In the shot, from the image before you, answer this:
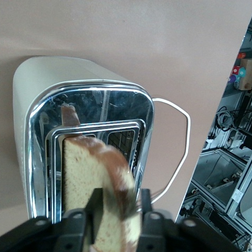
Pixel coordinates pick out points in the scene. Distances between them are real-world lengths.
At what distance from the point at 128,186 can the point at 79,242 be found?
7.1 cm

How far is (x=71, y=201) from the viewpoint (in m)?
0.233

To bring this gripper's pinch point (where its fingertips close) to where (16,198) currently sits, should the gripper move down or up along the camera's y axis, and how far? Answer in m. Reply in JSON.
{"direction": "down", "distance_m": 0.085}

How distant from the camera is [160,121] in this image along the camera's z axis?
0.535 m

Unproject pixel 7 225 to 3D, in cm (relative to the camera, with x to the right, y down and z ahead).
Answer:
(-24.6, 20.7, 43.2)

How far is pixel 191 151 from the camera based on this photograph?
67.1cm

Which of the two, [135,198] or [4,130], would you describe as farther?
[4,130]

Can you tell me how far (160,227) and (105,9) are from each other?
1.168ft

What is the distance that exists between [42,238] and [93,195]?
47 mm

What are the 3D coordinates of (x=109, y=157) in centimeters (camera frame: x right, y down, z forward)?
(-1.3, 2.5, 16.5)

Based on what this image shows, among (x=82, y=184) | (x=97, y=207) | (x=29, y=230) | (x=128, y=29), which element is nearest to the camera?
(x=29, y=230)

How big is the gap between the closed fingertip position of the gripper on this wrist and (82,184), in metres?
0.053

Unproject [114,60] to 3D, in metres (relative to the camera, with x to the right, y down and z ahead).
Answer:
(-0.023, -0.128, 0.398)

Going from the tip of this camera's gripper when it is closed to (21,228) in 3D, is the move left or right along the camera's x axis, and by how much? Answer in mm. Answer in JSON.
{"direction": "left", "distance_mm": 53}

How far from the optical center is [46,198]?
0.766ft

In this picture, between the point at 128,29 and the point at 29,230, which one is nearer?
the point at 29,230

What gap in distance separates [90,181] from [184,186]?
2.127 ft

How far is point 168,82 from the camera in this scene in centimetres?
49.2

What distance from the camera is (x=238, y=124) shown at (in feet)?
6.794

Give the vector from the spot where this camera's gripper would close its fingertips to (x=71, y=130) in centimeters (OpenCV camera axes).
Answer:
(-5.3, -5.5, 4.5)

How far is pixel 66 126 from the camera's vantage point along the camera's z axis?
20.4 centimetres

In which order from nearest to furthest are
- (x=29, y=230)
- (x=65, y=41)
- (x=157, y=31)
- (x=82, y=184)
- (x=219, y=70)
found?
(x=29, y=230) → (x=82, y=184) → (x=65, y=41) → (x=157, y=31) → (x=219, y=70)

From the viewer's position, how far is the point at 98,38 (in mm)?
364

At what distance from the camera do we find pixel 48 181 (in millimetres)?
224

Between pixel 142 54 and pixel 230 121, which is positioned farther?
pixel 230 121

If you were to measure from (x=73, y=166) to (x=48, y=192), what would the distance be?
0.181 feet

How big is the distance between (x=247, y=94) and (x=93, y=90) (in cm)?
216.6
